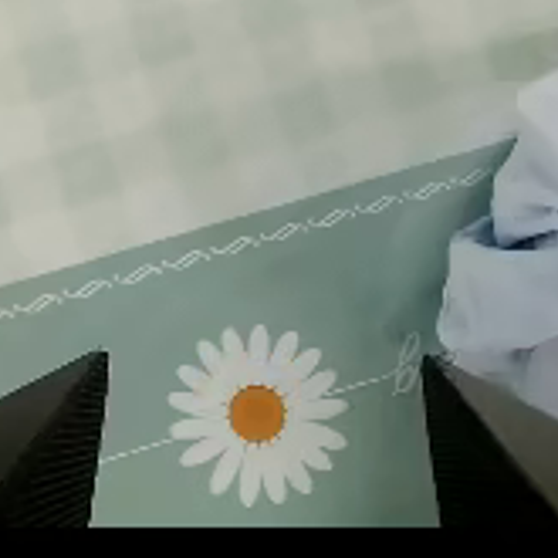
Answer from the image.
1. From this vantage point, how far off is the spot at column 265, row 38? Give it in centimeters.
56.1cm
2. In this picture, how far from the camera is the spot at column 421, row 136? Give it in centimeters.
56.4cm
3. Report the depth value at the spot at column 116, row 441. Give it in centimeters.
54.2cm
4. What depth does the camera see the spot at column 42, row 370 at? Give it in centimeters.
54.2cm
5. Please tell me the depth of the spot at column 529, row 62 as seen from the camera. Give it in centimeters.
57.1cm
